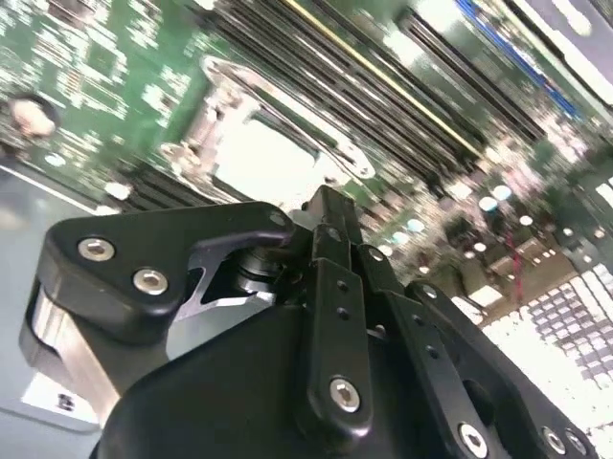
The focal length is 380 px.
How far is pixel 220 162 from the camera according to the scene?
0.21 meters

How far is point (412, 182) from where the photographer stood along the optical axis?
0.22 metres

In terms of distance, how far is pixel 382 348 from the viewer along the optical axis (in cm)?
8.8

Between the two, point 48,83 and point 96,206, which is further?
point 96,206

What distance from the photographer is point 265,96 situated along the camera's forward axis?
186mm

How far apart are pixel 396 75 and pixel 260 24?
6.6 centimetres

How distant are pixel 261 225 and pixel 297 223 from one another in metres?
0.02

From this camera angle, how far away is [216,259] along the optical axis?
9.5 centimetres

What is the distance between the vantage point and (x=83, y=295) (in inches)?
2.62

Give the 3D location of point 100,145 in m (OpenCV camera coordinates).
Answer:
(-0.117, -0.047, 0.214)

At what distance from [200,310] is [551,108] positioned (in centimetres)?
18.8

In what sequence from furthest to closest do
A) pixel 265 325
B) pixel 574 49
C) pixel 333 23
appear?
pixel 333 23, pixel 574 49, pixel 265 325

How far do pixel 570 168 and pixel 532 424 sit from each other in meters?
0.17

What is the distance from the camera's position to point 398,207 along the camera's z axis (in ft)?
0.74

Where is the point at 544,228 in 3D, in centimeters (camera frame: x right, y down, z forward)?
(13.8, 0.0, 21.6)

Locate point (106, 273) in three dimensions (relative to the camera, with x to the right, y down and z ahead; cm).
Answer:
(-3.6, 0.8, 6.8)

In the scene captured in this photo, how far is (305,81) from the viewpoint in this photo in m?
0.18

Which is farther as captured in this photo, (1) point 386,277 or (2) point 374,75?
(2) point 374,75

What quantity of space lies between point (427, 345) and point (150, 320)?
5.7 centimetres

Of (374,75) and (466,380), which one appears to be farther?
(374,75)

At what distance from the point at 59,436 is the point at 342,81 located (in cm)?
20.1

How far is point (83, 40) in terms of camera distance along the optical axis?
178mm

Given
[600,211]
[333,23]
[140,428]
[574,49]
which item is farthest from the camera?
[600,211]
